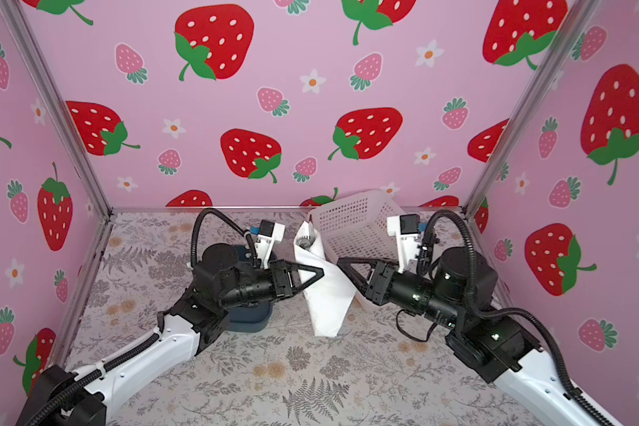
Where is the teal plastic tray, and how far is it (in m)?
(251, 318), 0.921 m
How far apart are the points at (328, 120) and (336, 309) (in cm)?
58.2
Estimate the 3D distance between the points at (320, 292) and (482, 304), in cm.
26.3
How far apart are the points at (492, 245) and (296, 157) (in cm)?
65.3
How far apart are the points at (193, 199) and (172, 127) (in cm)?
26.7
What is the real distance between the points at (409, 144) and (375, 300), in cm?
69.3
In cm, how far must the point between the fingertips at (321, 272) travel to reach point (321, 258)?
2.8
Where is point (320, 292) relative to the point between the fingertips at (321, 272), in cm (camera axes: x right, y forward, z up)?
-0.3, -1.0, -3.5
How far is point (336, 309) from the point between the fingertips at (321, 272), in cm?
7.1
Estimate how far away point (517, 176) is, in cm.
105.2
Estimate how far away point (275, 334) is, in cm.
96.8
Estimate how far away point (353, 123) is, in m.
1.058
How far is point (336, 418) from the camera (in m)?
0.839
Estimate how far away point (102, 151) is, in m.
1.102
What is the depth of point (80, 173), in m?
1.126
